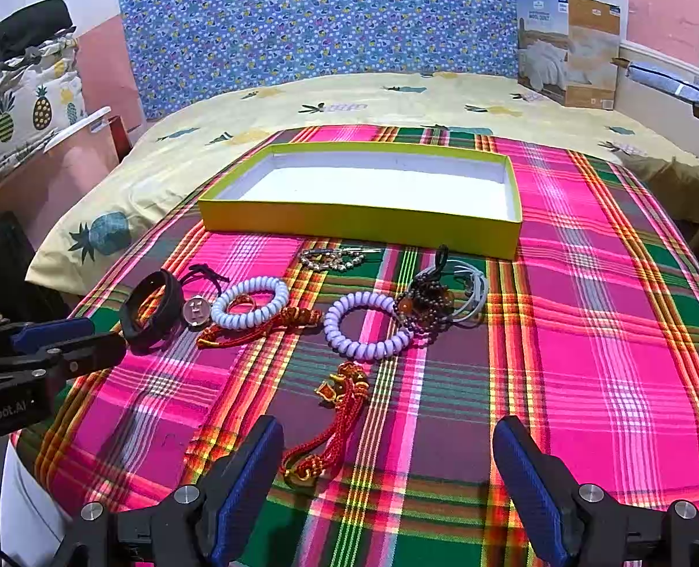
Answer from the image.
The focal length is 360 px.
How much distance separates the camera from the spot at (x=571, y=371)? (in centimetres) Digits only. 17.2
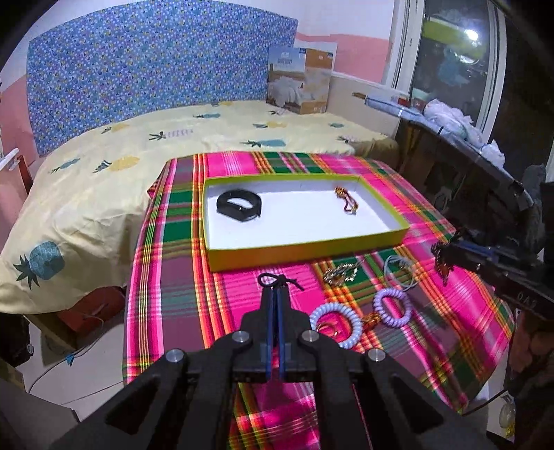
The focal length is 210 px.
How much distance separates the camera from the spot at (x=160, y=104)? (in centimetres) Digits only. 105.3
